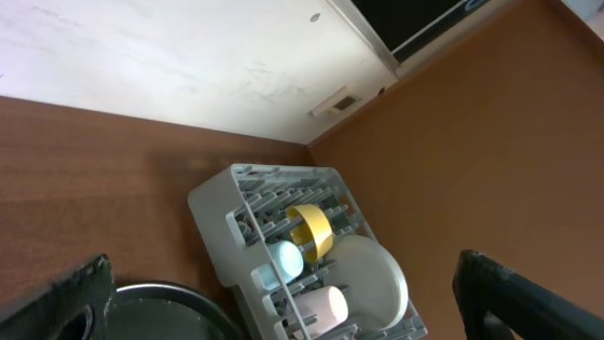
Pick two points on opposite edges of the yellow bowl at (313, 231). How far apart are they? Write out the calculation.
Actual size: about 10.3 cm
Edges: (296, 206), (324, 253)
Apparent size = sqrt((324 - 296)^2 + (253 - 206)^2) = 55 px
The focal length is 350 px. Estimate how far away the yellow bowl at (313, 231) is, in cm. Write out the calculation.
Depth = focal length * actual size / apparent size = 350 * 10.3 / 55 = 65.5 cm
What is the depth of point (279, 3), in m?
0.530
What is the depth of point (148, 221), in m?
0.510
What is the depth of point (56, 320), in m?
0.072
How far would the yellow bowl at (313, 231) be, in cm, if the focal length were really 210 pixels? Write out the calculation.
Depth = focal length * actual size / apparent size = 210 * 10.3 / 55 = 39.3 cm
